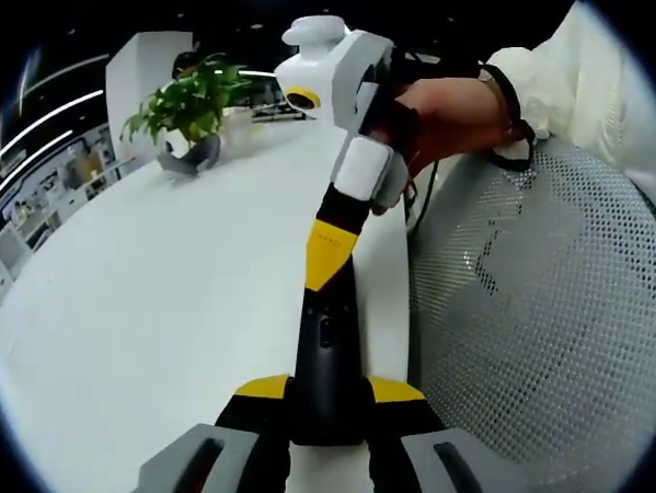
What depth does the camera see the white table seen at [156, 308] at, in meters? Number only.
0.160

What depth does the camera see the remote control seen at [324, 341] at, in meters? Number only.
0.115

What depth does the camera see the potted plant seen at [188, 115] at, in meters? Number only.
0.448

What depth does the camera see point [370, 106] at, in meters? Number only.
0.100

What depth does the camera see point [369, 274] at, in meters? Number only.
0.189

